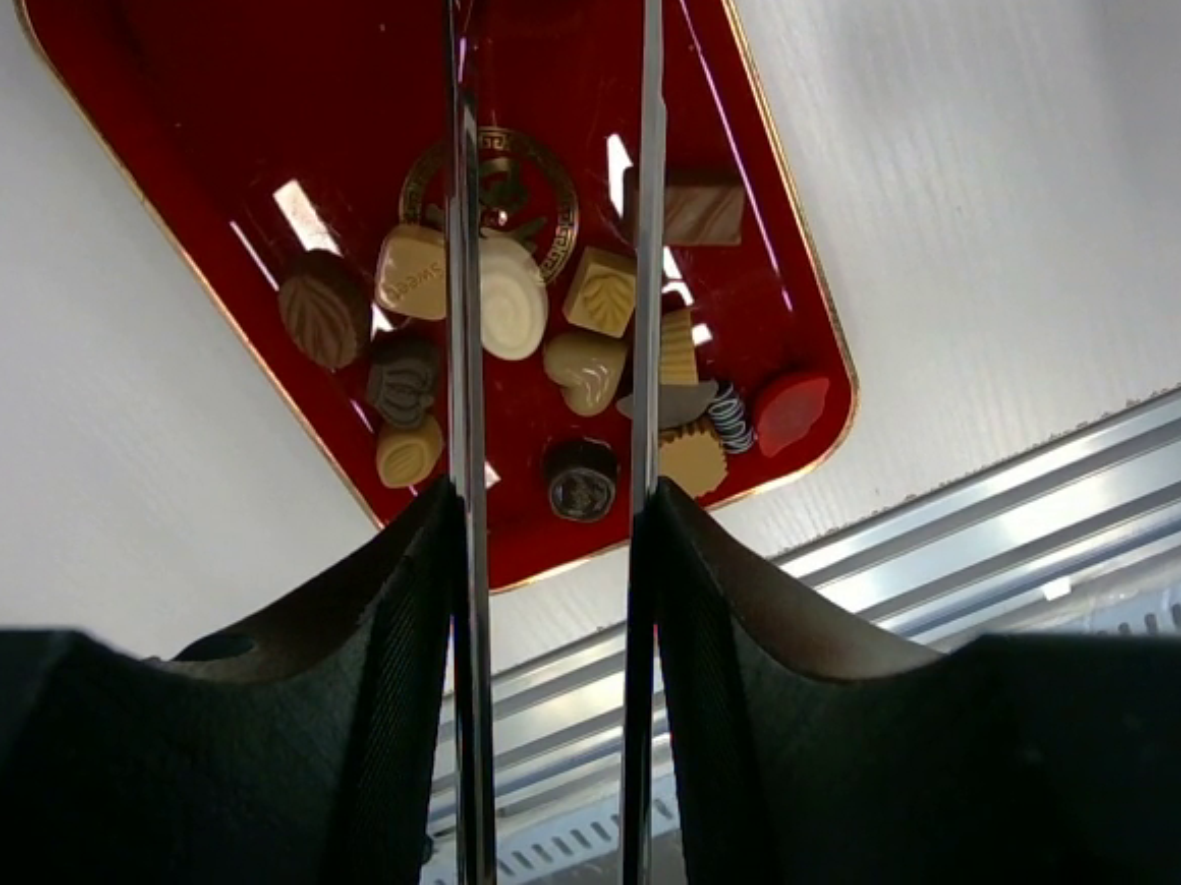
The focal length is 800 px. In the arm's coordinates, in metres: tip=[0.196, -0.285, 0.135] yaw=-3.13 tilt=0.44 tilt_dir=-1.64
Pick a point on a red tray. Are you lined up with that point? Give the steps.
Red tray: pixel (253, 55)
Spot straight below the gripper: (540, 311)
Error right in the image ~ -0.079 m
Error up in the image ~ 0.072 m
Image right, in the arm's axes = (cos(yaw), sin(yaw)) = (cos(-3.13), sin(-3.13)) = (-1.000, -0.012)
Image up, in the arm's axes = (-sin(yaw), cos(yaw)) = (0.012, -1.000)
Move = error right * image right + error up * image up = -0.079 * (-1.000, -0.012) + 0.072 * (0.012, -1.000) = (0.080, -0.071) m
Target = tip + move = (0.196, -0.285) + (0.080, -0.071) = (0.276, -0.356) m
Length of the move = sqrt(0.080**2 + (-0.071)**2) = 0.107 m
Lined up (within 0.02 m)? 0.107 >= 0.02, so no
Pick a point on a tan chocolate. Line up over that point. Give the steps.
Tan chocolate: pixel (601, 293)
Spot straight below the gripper: (540, 311)
Error right in the image ~ 0.019 m
Error up in the image ~ 0.006 m
Image right, in the arm's axes = (cos(yaw), sin(yaw)) = (cos(-3.13), sin(-3.13)) = (-1.000, -0.012)
Image up, in the arm's axes = (-sin(yaw), cos(yaw)) = (0.012, -1.000)
Move = error right * image right + error up * image up = 0.019 * (-1.000, -0.012) + 0.006 * (0.012, -1.000) = (-0.019, -0.006) m
Target = tip + move = (0.196, -0.285) + (-0.019, -0.006) = (0.177, -0.291) m
Length of the move = sqrt((-0.019)**2 + (-0.006)**2) = 0.01992 m
Lined up before the move (within 0.02 m)? 0.01992 < 0.02, so yes
